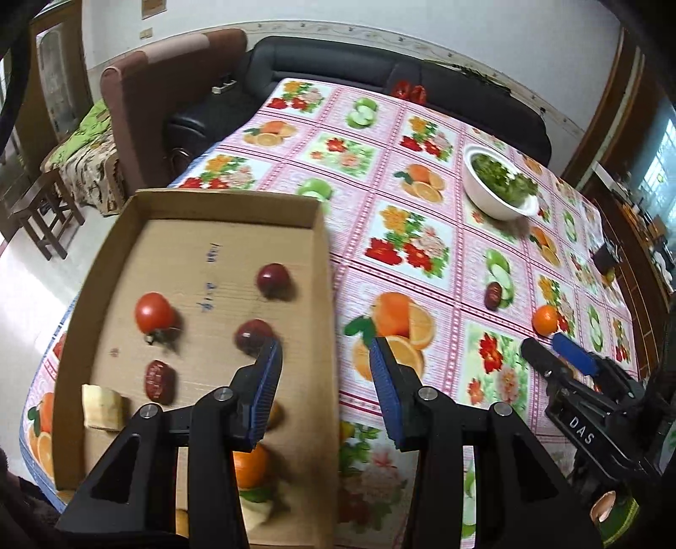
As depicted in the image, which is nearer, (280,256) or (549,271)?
(280,256)

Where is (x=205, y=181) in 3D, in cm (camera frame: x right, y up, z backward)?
(-15.0, 12.0, -28.8)

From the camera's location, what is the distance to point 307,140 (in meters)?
0.358

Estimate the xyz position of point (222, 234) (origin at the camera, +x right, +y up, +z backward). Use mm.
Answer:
(-101, 42, -240)

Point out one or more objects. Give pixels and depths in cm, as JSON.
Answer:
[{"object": "tomato", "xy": [153, 311], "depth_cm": 15.7}, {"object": "orange", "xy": [250, 465], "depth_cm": 11.6}, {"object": "date", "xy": [159, 380], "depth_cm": 14.2}, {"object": "cardboard box", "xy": [325, 296], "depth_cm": 18.8}]

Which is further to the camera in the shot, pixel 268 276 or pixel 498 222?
pixel 498 222

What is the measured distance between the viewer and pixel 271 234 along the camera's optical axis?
25.0cm

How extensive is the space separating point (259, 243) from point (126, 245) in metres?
0.143

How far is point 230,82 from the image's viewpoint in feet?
3.670

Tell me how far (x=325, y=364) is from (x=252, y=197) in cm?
16.3

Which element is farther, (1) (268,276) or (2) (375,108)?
(2) (375,108)

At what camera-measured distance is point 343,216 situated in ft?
0.926

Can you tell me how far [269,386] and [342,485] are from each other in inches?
4.69

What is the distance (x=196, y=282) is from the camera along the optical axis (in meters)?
0.207

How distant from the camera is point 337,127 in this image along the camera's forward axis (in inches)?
14.89

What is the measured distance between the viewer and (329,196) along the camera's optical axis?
0.973 feet

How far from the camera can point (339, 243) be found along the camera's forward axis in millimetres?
261

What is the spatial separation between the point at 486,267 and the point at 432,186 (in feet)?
0.470
